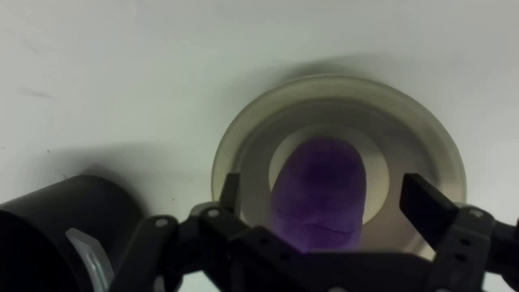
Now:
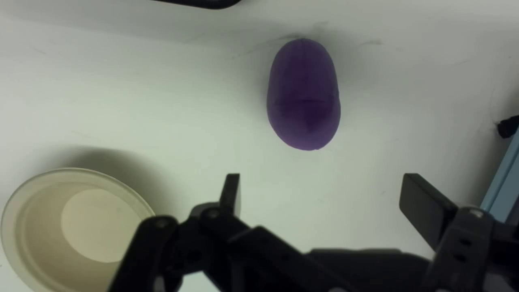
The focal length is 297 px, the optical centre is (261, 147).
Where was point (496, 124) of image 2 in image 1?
out of view
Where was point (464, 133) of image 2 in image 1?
out of view
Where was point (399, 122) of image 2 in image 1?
out of view
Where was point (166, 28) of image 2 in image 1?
out of view
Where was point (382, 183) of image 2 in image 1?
out of view
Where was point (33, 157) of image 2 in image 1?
[234, 109]
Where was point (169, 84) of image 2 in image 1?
out of view
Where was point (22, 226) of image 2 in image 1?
hidden
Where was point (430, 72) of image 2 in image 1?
out of view
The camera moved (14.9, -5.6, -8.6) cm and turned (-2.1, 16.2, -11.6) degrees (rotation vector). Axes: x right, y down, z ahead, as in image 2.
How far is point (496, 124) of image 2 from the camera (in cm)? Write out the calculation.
Same point in image 1: out of view, so can't triangulate
Depth by eye ≈ 27.9 cm
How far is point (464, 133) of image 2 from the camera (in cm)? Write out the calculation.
Same point in image 1: out of view, so can't triangulate
Depth by eye ≈ 28.1 cm
